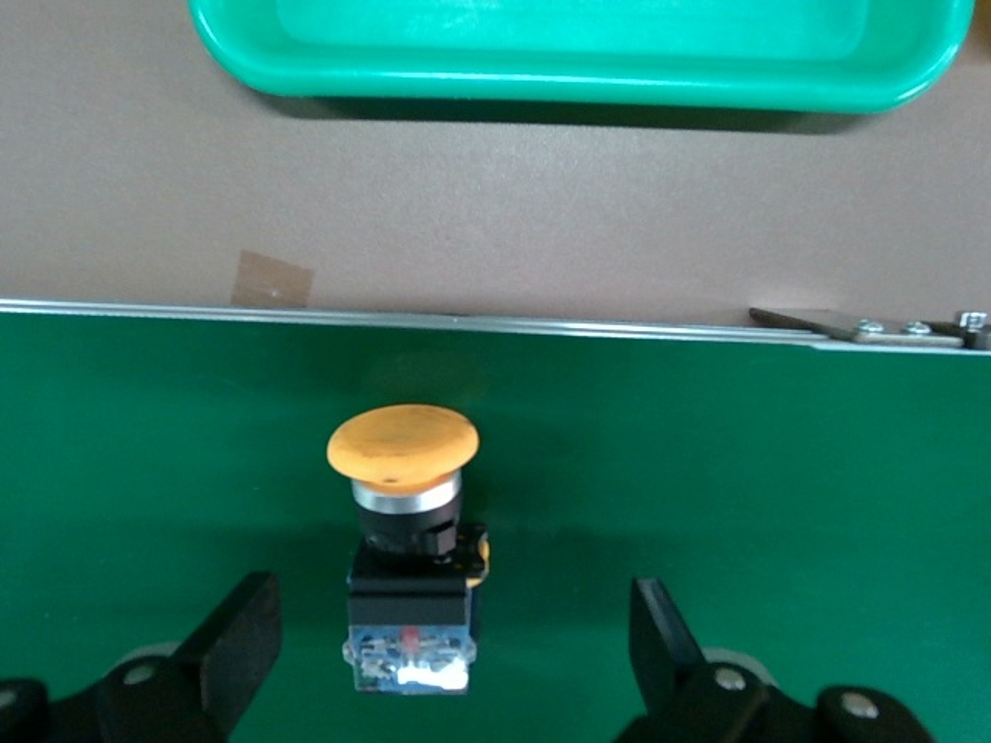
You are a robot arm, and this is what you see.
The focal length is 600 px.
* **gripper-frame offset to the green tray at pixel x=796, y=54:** right: 4.7 in / up: 6.6 in / forward: 2.8 in
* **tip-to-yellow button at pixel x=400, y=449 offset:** left: 0.6 in / up: 1.6 in / back: 0.2 in
